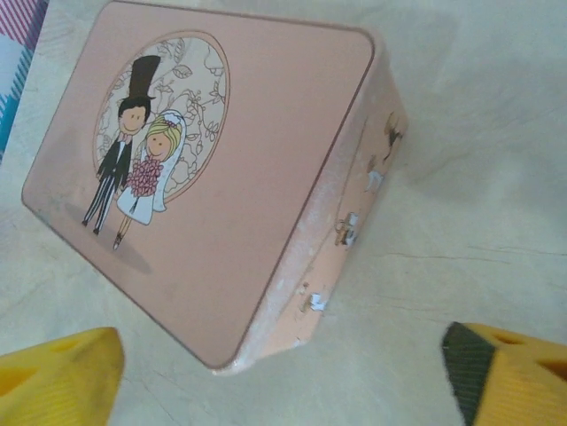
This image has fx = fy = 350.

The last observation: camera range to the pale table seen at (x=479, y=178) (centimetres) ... 20.2
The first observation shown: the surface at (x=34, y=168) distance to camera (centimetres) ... 27.7
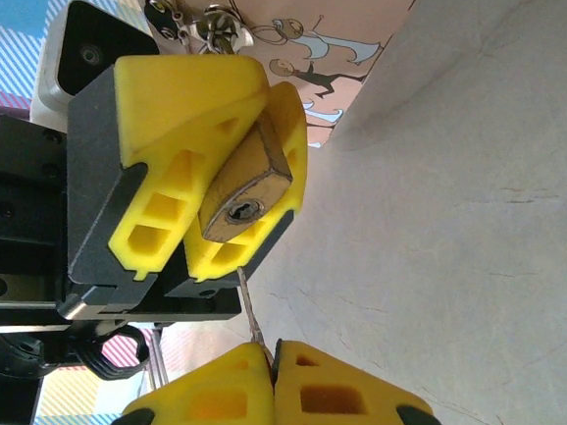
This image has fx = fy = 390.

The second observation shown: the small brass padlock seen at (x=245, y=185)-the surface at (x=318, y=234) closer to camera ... small brass padlock seen at (x=245, y=185)
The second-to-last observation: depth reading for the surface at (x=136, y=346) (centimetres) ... 30.5
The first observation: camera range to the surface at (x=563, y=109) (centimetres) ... 18.8
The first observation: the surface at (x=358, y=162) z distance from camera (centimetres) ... 18.2
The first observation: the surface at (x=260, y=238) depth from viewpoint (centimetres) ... 16.5
